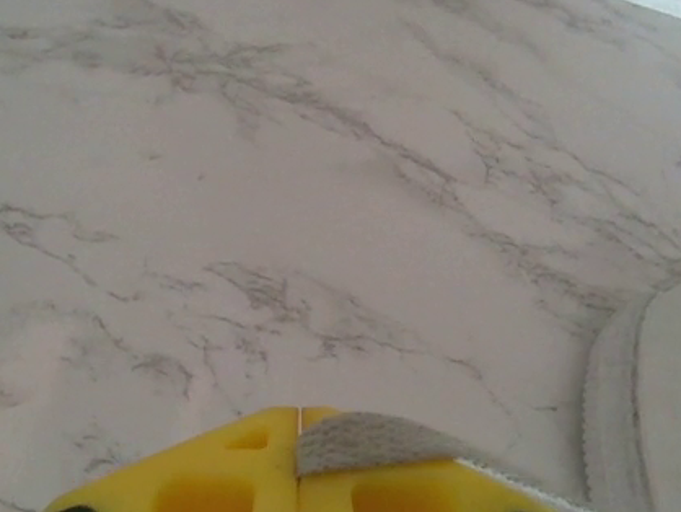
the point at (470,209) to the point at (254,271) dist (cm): 13
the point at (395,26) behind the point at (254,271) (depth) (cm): 12
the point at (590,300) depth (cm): 34
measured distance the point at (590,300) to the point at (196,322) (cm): 20
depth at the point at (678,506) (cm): 24
